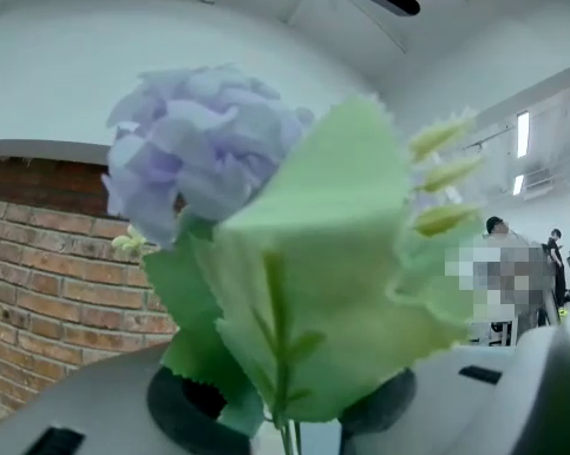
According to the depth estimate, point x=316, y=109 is 0.72 m from the camera.
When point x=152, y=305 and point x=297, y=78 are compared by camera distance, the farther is point x=297, y=78.
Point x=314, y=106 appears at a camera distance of 0.72 m.
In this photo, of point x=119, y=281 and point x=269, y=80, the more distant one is point x=269, y=80.
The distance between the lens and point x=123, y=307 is 0.33 m.
